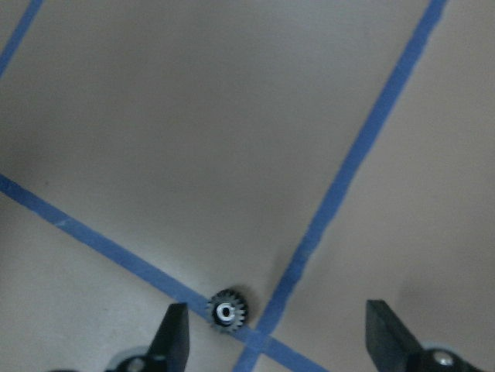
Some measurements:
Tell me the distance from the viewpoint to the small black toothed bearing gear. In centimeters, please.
19.3cm
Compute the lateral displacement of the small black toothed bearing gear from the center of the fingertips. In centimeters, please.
2.3cm to the left
